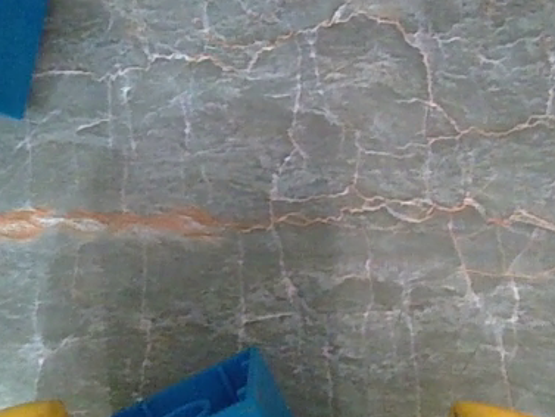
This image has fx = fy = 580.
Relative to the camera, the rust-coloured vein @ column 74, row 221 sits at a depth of 110 millimetres.
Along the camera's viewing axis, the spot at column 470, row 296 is 112 millimetres out.
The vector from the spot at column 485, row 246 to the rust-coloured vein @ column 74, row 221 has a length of 79 millimetres.
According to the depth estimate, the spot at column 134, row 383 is 110 millimetres from the camera.
